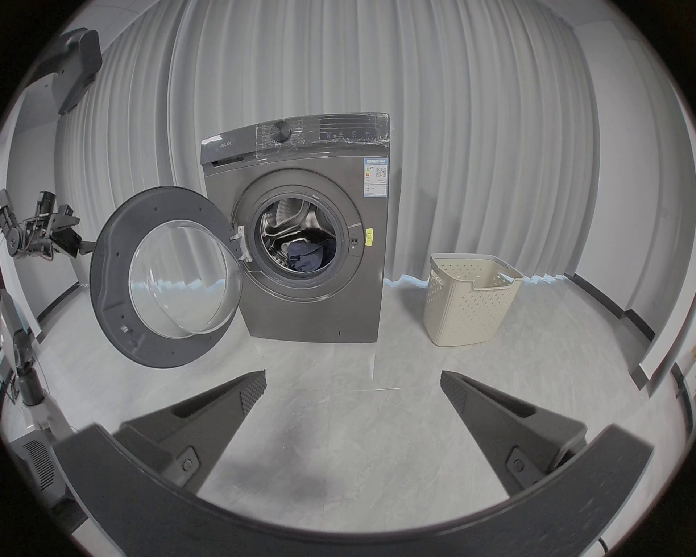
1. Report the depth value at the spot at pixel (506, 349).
707 mm
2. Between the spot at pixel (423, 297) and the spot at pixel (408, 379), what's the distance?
595 mm
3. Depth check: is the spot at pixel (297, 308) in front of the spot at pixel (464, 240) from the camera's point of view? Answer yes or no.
Yes
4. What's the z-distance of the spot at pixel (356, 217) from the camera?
556 mm
